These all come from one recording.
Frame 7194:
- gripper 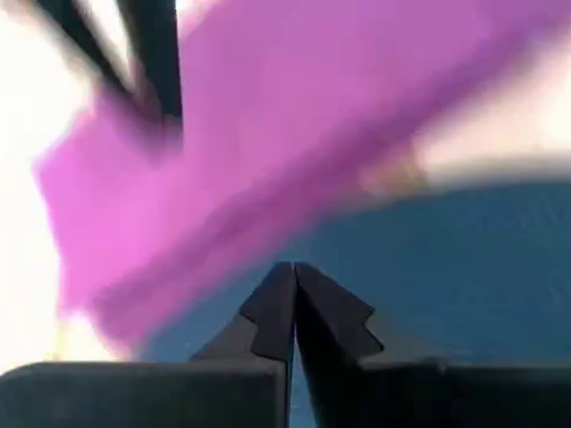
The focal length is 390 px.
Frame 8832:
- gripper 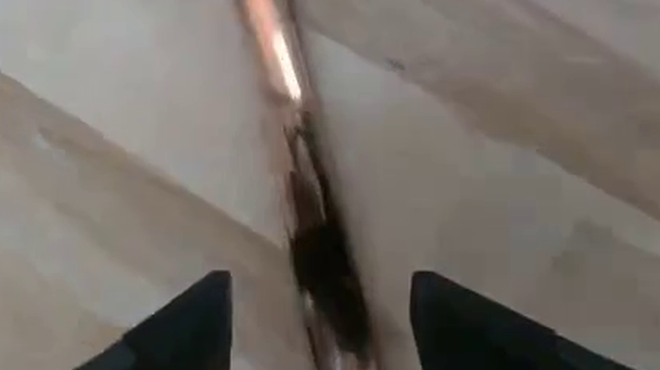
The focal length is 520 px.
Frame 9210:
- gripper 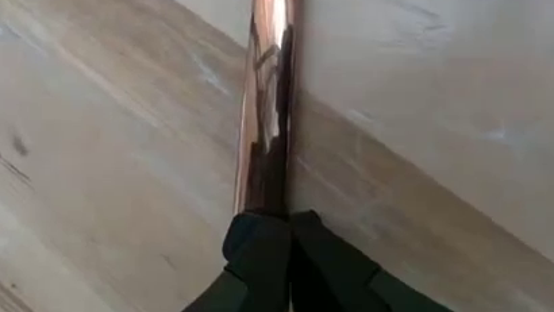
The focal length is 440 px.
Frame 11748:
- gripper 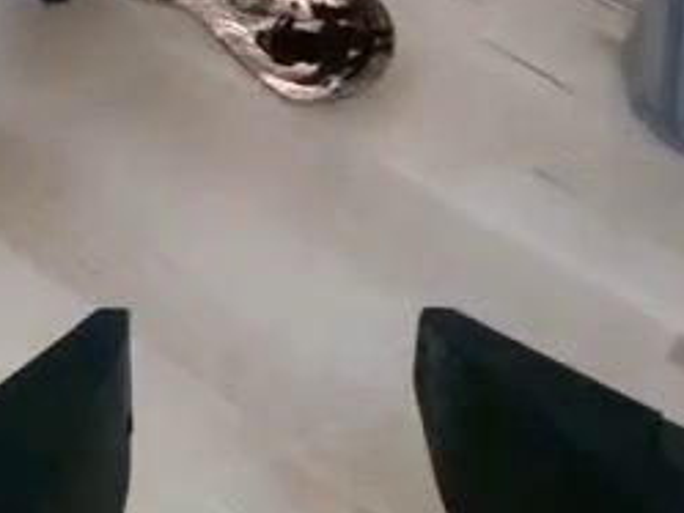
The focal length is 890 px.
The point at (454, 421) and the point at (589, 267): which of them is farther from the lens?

The point at (589, 267)

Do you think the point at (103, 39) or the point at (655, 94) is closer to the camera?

The point at (655, 94)

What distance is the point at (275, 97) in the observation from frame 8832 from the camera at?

4.8 inches

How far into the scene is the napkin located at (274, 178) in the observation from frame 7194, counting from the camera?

6.1 inches

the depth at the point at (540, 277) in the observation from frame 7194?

4.8 inches

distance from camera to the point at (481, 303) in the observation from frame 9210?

3.7 inches

